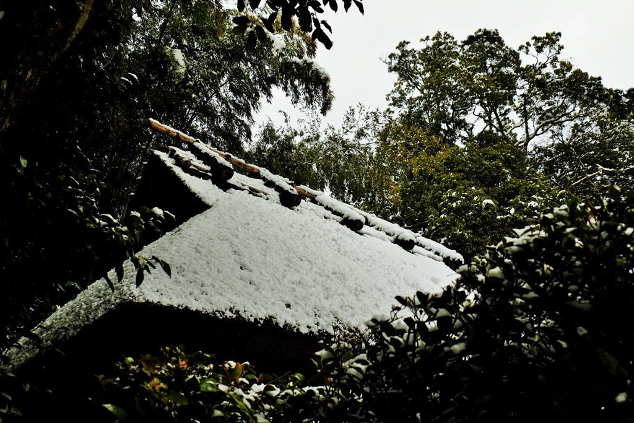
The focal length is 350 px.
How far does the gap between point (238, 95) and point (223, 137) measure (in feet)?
5.07

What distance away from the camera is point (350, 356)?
1429 mm

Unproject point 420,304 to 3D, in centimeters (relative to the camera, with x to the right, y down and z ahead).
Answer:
(36, 32, 120)

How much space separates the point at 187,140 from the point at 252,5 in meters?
3.94

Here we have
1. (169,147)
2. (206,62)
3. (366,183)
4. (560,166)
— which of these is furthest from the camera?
(560,166)

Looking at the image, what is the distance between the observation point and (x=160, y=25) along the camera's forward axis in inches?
412

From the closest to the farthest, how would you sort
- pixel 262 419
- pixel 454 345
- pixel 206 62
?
pixel 454 345, pixel 262 419, pixel 206 62

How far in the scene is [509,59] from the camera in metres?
16.6

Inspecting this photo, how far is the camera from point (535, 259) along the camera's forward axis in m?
1.14

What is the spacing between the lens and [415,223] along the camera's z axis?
1462 centimetres

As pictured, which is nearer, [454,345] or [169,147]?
[454,345]

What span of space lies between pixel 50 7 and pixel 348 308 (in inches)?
92.8

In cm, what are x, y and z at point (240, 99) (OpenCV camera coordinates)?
(-263, -386, 1190)

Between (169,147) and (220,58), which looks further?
(220,58)

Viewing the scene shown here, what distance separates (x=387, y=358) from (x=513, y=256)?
54 cm

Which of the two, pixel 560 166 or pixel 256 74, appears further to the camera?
pixel 560 166

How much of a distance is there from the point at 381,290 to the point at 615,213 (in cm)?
222

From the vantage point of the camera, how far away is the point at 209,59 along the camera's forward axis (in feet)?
36.0

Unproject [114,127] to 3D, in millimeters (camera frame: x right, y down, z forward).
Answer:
(-4638, -1926, 7898)

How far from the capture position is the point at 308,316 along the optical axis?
7.79ft

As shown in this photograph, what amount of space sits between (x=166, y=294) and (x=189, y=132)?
35.4 ft

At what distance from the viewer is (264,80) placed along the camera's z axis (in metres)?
11.6

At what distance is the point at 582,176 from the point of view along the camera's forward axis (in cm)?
1447
